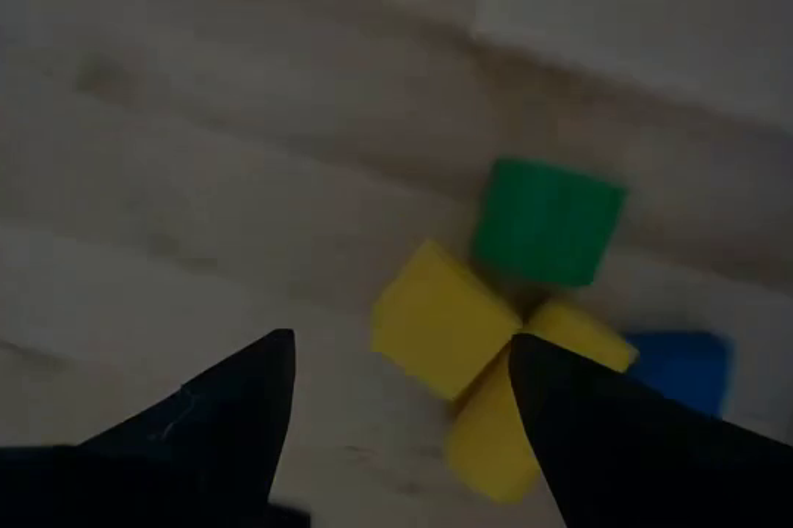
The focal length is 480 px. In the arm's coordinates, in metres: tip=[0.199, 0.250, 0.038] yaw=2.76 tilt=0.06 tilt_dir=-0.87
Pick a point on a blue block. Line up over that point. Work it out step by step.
Blue block: pixel (683, 365)
Going straight down, the gripper lands at: (405, 309)
Offset right in the image ≈ 0.086 m
Offset up in the image ≈ -0.023 m
Image right, in the arm's axes = (cos(yaw), sin(yaw)) = (cos(2.76), sin(2.76)) = (-0.928, 0.372)
Image up, in the arm's axes = (-sin(yaw), cos(yaw)) = (-0.372, -0.928)
Move = offset right * image right + offset up * image up = 0.086 * (-0.928, 0.372) + (-0.023) * (-0.372, -0.928) = (-0.071, 0.053) m
Goal = tip + move = (0.199, 0.250) + (-0.071, 0.053) = (0.128, 0.303) m
Length of the move = sqrt((-0.071)^2 + 0.053^2) = 0.089 m
Lined up already (within 0.02 m)? 0.089 >= 0.02, so no
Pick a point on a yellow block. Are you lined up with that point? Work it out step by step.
Yellow block: pixel (444, 323)
Going straight down, the gripper lands at: (405, 309)
Offset right in the image ≈ 0.010 m
Offset up in the image ≈ -0.004 m
Image right, in the arm's axes = (cos(yaw), sin(yaw)) = (cos(2.76), sin(2.76)) = (-0.928, 0.372)
Image up, in the arm's axes = (-sin(yaw), cos(yaw)) = (-0.372, -0.928)
Move = offset right * image right + offset up * image up = 0.010 * (-0.928, 0.372) + (-0.004) * (-0.372, -0.928) = (-0.008, 0.007) m
Goal = tip + move = (0.199, 0.250) + (-0.008, 0.007) = (0.191, 0.257) m
Length of the move = sqrt((-0.008)^2 + 0.007^2) = 0.011 m
Lined up (within 0.02 m)? 0.011 < 0.02, so yes
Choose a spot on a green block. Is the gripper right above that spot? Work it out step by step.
Green block: pixel (552, 207)
Going straight down, the gripper lands at: (405, 309)
Offset right in the image ≈ 0.041 m
Offset up in the image ≈ 0.025 m
Image right, in the arm's axes = (cos(yaw), sin(yaw)) = (cos(2.76), sin(2.76)) = (-0.928, 0.372)
Image up, in the arm's axes = (-sin(yaw), cos(yaw)) = (-0.372, -0.928)
Move = offset right * image right + offset up * image up = 0.041 * (-0.928, 0.372) + 0.025 * (-0.372, -0.928) = (-0.047, -0.008) m
Goal = tip + move = (0.199, 0.250) + (-0.047, -0.008) = (0.152, 0.242) m
Length of the move = sqrt((-0.047)^2 + (-0.008)^2) = 0.048 m
Lined up (within 0.02 m)? 0.048 >= 0.02, so no
